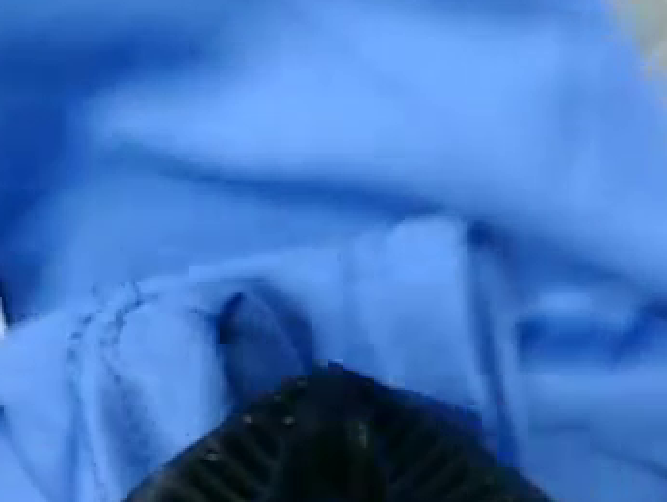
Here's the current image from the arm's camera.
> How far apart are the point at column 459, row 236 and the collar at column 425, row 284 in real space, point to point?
About 9 mm apart.
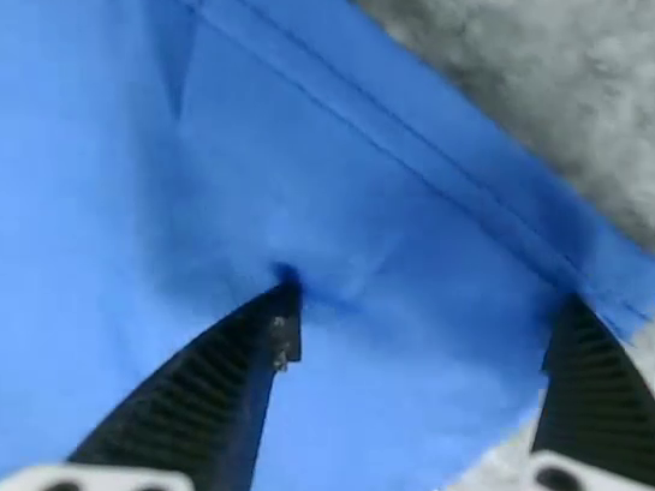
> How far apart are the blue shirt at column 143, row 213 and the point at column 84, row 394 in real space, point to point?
About 73 mm apart.
